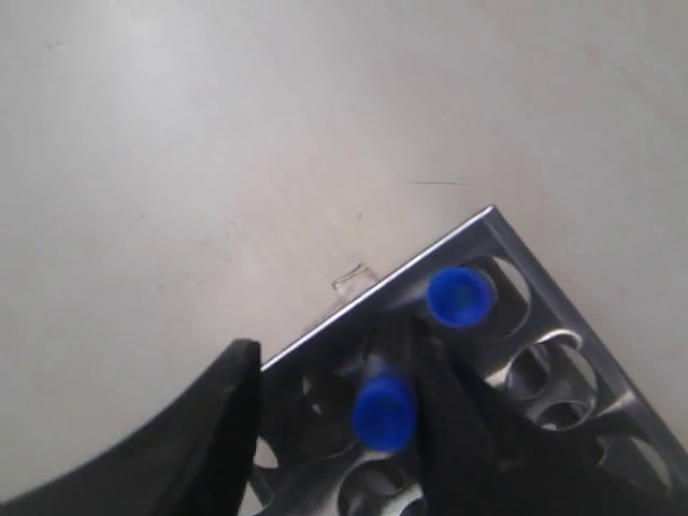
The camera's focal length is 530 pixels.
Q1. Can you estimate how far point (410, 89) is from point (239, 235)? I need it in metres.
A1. 0.099 metres

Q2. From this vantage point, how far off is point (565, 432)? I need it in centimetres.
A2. 12.9 centimetres

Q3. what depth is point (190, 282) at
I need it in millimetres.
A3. 233 millimetres

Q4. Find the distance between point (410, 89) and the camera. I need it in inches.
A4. 9.3 inches

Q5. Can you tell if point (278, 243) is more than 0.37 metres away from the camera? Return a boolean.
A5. false

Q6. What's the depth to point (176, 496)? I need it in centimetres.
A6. 6.1 centimetres

